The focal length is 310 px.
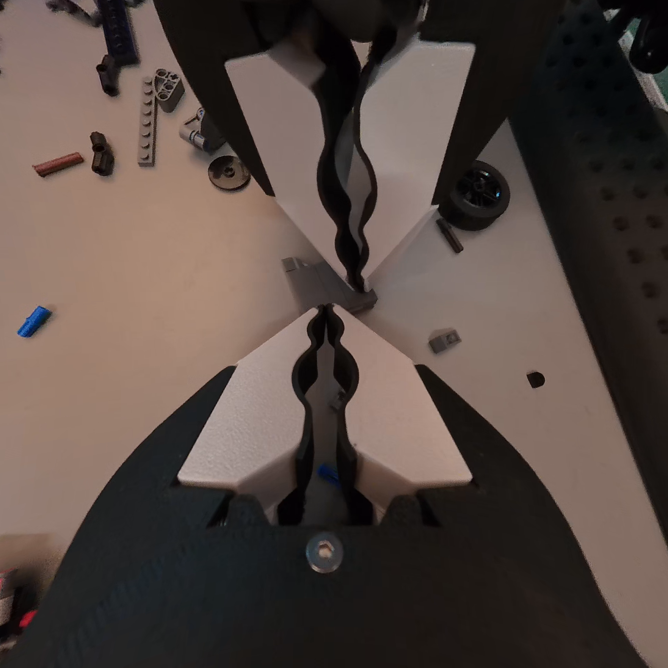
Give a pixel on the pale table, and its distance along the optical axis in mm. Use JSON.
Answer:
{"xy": [140, 251], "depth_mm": 163}

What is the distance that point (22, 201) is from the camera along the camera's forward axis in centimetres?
16.1

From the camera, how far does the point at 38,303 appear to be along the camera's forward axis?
0.485 ft

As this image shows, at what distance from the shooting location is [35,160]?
16.8cm

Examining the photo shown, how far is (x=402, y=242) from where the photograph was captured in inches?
4.65

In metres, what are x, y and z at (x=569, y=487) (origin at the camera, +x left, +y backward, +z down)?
(-0.123, -0.160, 0.080)

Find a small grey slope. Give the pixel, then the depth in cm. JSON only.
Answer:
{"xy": [444, 339], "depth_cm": 16.6}

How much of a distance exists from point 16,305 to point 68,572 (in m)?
0.157

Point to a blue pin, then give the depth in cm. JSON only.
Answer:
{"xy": [33, 321], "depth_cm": 14.1}

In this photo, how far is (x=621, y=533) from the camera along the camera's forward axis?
158 mm

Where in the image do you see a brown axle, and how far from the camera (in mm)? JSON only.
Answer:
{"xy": [57, 163], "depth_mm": 165}

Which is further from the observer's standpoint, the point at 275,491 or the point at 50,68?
the point at 50,68

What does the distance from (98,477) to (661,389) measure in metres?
0.280

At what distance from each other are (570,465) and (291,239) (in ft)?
0.641

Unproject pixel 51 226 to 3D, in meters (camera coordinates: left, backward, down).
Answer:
(0.149, -0.159, -0.057)

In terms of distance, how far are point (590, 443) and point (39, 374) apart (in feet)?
0.925

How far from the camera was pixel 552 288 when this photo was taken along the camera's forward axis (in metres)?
0.194

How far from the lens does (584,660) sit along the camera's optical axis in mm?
39

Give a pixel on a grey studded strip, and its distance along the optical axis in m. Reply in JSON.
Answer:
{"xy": [147, 127], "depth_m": 0.181}

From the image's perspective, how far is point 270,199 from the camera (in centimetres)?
18.3

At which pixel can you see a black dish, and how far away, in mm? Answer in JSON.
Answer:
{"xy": [228, 171], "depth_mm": 181}

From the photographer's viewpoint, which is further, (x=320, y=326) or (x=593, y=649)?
(x=320, y=326)

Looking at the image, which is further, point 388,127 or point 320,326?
point 320,326
